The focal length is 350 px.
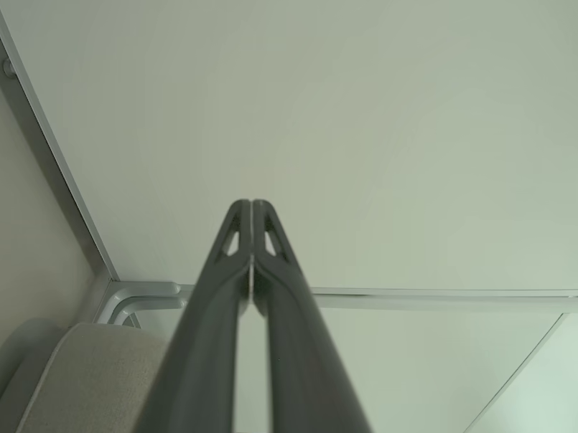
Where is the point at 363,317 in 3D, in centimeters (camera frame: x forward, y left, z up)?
(89.6, -17.8, -24.3)

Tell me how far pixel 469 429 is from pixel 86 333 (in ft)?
4.21

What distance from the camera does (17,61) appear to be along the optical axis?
0.49 m

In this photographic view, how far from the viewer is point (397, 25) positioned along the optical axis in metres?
0.48

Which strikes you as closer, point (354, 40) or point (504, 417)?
point (354, 40)

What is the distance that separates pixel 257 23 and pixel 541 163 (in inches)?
20.20

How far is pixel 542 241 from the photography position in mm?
743

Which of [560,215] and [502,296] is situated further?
[502,296]

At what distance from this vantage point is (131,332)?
66.3 centimetres

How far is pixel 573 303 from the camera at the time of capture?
0.83 m

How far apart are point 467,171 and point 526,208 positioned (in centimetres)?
15.2

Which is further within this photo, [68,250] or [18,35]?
[68,250]

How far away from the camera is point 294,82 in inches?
20.95

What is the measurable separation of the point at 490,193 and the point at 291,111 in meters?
0.39

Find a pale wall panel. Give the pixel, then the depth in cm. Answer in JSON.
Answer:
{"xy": [427, 375], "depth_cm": 106.4}

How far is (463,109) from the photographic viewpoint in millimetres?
557

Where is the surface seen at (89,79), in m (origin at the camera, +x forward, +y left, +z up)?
(0.516, 0.323, 0.224)

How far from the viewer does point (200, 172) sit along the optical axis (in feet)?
2.11
